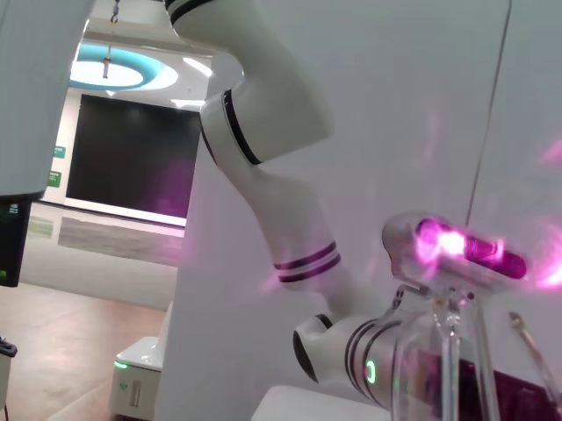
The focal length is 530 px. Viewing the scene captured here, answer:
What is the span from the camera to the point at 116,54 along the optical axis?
424.1 cm

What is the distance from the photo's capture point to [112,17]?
3.793m

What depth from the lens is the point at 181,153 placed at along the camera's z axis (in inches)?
189.24

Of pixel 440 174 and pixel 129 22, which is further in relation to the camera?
pixel 129 22

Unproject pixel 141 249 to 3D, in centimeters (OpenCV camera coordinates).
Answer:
(-115.3, 28.8, 424.2)

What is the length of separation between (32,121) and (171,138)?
4.684 metres

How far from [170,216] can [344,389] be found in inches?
169.27

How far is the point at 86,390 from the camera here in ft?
6.419

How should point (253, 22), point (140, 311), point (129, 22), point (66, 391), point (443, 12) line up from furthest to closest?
point (129, 22) → point (140, 311) → point (66, 391) → point (443, 12) → point (253, 22)

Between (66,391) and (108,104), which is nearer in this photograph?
(66,391)

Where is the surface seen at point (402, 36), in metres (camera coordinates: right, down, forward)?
(0.147, -0.226, 0.681)

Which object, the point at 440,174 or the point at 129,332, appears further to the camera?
the point at 129,332

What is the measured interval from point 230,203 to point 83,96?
4.693m

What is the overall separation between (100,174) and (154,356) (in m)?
3.424

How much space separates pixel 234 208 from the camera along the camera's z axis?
0.714 metres

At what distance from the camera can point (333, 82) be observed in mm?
693

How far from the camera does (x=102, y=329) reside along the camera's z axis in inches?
103.80

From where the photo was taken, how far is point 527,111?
66.5 centimetres

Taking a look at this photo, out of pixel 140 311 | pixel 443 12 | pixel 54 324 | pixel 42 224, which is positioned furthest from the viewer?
pixel 42 224

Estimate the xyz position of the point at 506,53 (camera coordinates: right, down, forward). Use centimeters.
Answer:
(27.3, -20.0, 66.7)

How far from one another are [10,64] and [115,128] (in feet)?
16.042

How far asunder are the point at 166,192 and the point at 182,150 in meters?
0.411

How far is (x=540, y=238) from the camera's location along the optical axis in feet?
2.191
